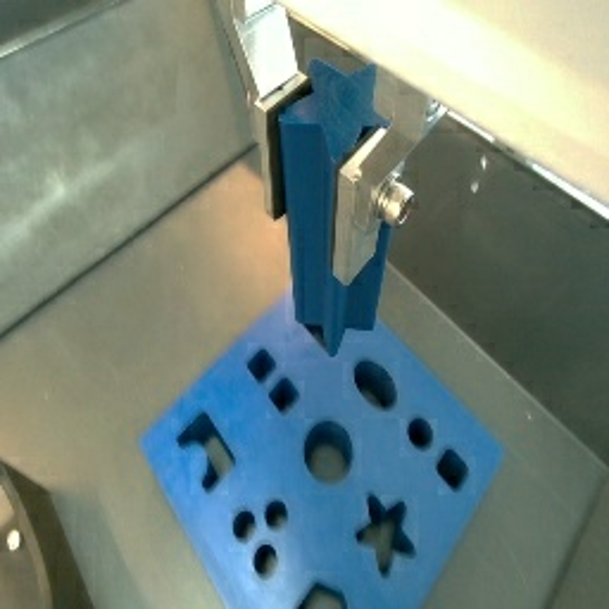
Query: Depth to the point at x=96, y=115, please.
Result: 17.8 inches
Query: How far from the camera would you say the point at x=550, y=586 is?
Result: 12.5 inches
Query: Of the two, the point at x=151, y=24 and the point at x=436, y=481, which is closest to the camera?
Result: the point at x=436, y=481
